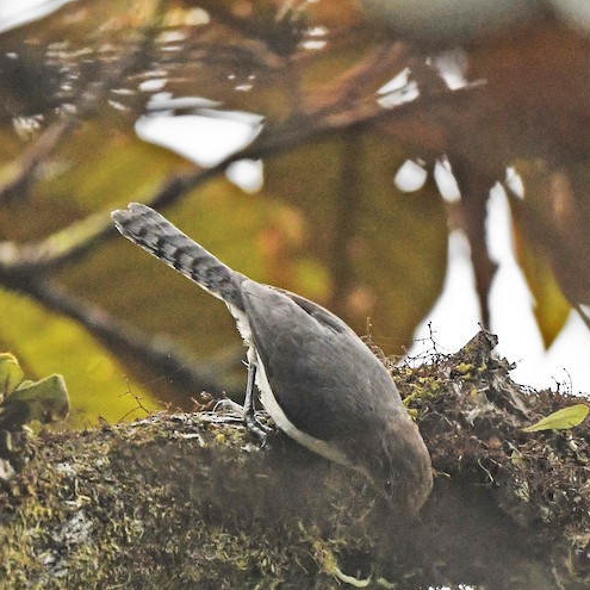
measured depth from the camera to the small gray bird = 47.4 cm
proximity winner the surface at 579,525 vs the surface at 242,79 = the surface at 579,525
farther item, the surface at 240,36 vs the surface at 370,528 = the surface at 240,36
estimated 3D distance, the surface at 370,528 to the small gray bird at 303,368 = 5.3 cm
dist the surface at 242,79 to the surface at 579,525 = 18.2 cm
